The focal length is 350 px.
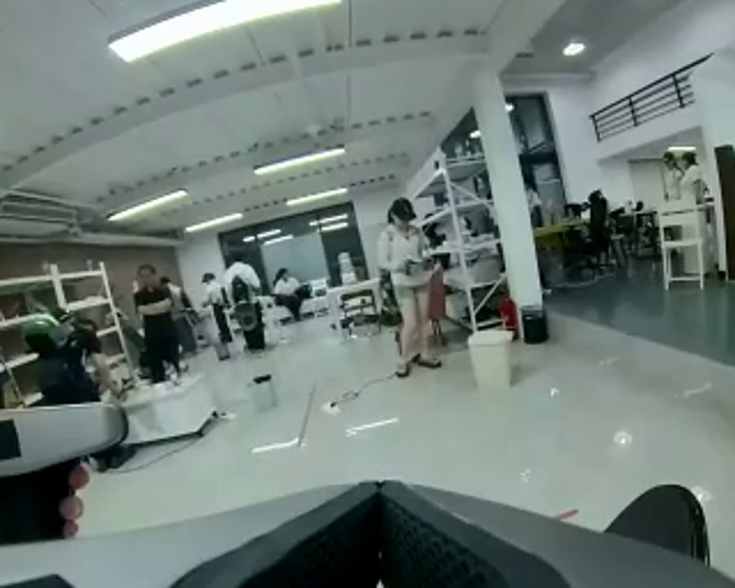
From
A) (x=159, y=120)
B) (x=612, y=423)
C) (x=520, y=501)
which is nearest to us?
(x=520, y=501)

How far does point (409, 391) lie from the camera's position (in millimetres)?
2752

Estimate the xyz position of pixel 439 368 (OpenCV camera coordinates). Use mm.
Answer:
(665, 686, 3109)

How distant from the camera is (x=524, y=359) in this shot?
2.81 meters

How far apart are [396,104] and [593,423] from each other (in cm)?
408.2

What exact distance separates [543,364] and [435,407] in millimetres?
1014

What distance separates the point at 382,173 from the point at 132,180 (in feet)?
11.58

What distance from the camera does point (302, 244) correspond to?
16.713 feet

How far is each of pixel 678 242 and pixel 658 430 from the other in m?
2.27

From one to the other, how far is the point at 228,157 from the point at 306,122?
1.21 m

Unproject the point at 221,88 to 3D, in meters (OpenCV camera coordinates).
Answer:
(-1.225, -1.727, 2.602)

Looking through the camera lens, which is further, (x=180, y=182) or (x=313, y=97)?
(x=180, y=182)

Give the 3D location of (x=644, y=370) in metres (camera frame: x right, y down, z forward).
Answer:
(1.818, 0.488, 1.876)

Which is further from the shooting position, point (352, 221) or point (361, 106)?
point (352, 221)

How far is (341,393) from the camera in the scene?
3.02 m

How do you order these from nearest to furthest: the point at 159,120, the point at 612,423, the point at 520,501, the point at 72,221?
the point at 520,501 < the point at 612,423 < the point at 159,120 < the point at 72,221

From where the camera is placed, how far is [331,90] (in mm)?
3437

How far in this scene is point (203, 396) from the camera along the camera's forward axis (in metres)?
2.94

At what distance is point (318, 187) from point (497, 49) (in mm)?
2982

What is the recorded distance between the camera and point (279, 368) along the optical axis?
4260mm

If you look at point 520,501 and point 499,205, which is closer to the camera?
point 520,501

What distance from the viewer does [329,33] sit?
2406 millimetres

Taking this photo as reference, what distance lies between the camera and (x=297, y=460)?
6.700ft
